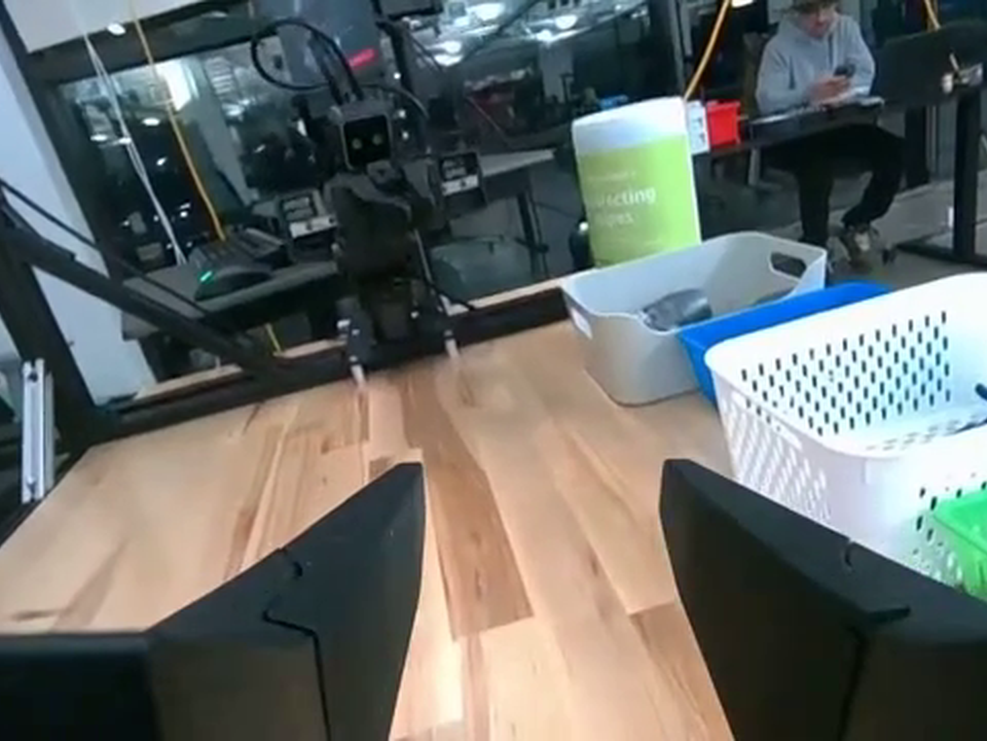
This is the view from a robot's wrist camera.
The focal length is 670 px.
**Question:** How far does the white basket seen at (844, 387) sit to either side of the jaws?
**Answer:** 20.7 cm to the right

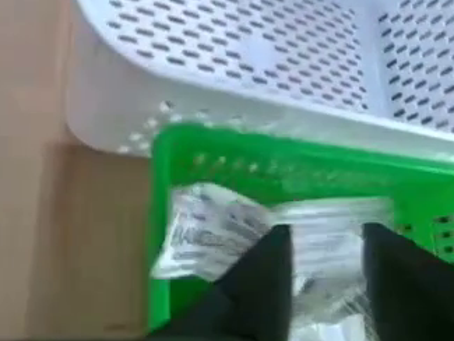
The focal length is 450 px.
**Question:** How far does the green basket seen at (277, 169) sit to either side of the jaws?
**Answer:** 1.6 cm to the left

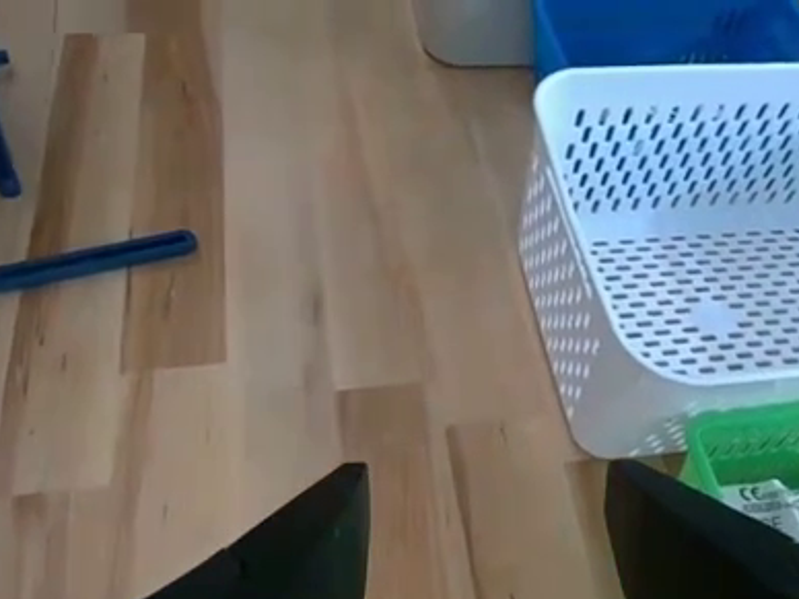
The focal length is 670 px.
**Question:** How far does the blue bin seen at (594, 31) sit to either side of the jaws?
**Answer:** 7.9 cm to the right

